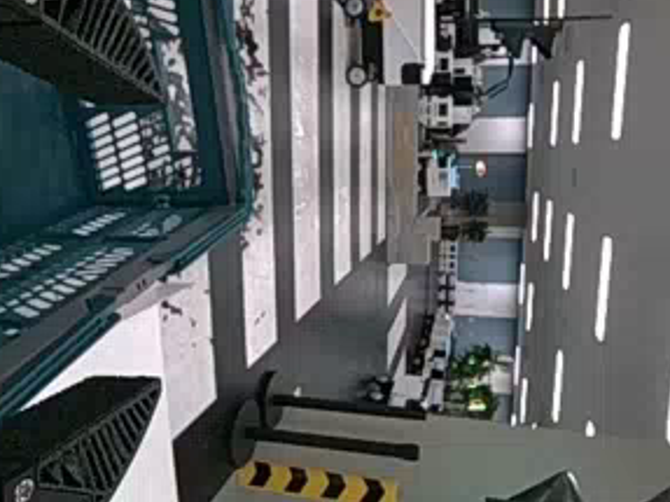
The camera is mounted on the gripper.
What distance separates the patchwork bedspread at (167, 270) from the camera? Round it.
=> No patchwork bedspread in view, so I can't say.
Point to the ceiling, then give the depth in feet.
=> (647, 197), 15 ft
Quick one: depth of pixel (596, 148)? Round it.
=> 21 ft
